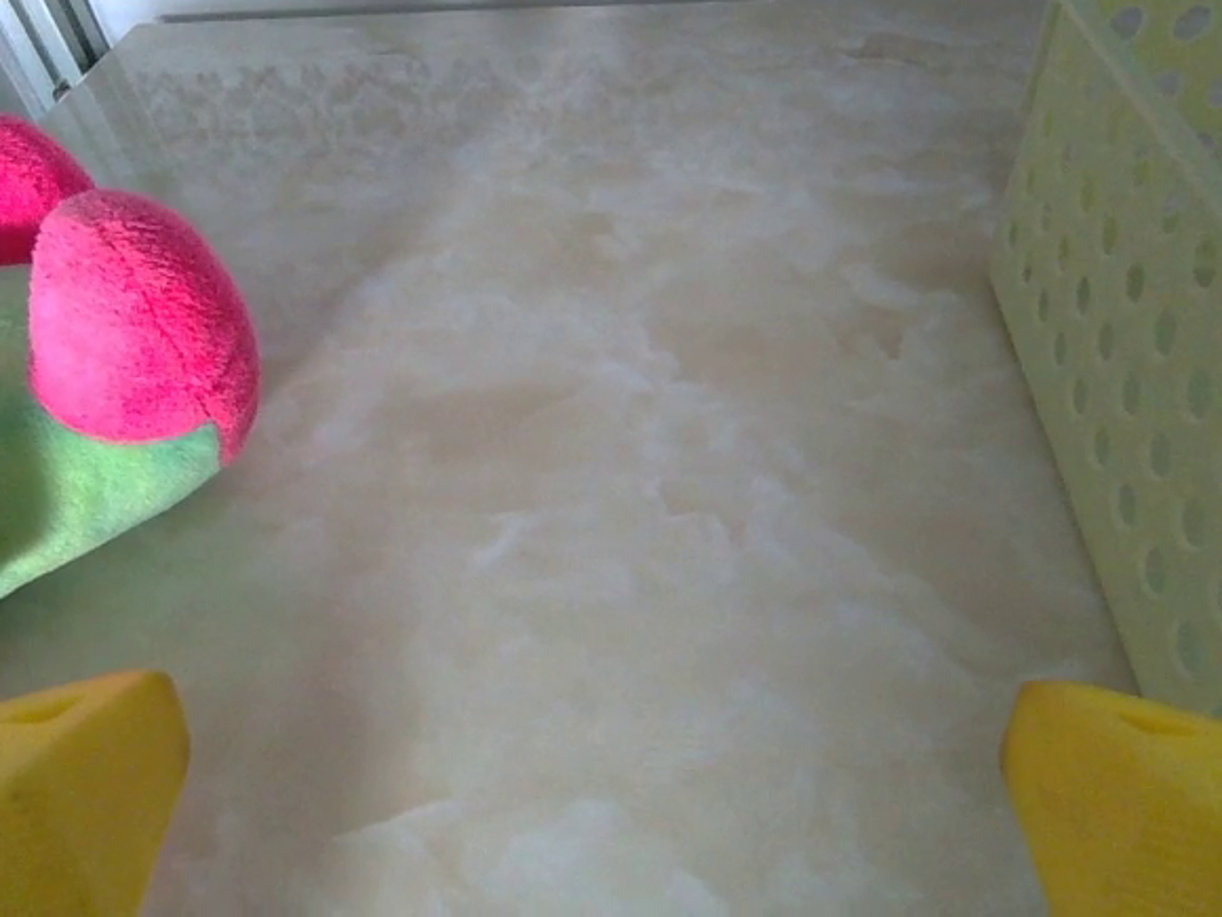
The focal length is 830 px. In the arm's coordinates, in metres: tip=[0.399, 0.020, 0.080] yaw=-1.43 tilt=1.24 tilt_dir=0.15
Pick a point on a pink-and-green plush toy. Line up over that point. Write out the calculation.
Pink-and-green plush toy: pixel (89, 342)
Spot straight below the gripper: (601, 892)
Error right in the picture ≈ -0.087 m
Error up in the picture ≈ 0.068 m
Picture right, in the arm's axes = (cos(yaw), sin(yaw)) = (cos(-1.43), sin(-1.43)) = (0.140, -0.990)
Picture up, in the arm's axes = (-sin(yaw), cos(yaw)) = (0.990, 0.140)
Move = error right · picture right + error up · picture up = -0.087 · (0.140, -0.990) + 0.068 · (0.990, 0.140) = (0.055, 0.096) m
Goal = tip + move = (0.399, 0.020) + (0.055, 0.096) = (0.454, 0.116) m
Distance to move = √(0.055² + 0.096²) = 0.111 m
Lined up before moving (within 0.02 m)? 0.111 ≥ 0.02, so no
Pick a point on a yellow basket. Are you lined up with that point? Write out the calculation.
Yellow basket: pixel (1134, 247)
Spot straight below the gripper: (601, 892)
Error right in the picture ≈ 0.102 m
Error up in the picture ≈ 0.090 m
Picture right, in the arm's axes = (cos(yaw), sin(yaw)) = (cos(-1.43), sin(-1.43)) = (0.140, -0.990)
Picture up, in the arm's axes = (-sin(yaw), cos(yaw)) = (0.990, 0.140)
Move = error right · picture right + error up · picture up = 0.102 · (0.140, -0.990) + 0.090 · (0.990, 0.140) = (0.103, -0.088) m
Goal = tip + move = (0.399, 0.020) + (0.103, -0.088) = (0.502, -0.068) m
Distance to move = √(0.103² + (-0.088)²) = 0.135 m
Lined up (within 0.02 m)? 0.135 ≥ 0.02, so no
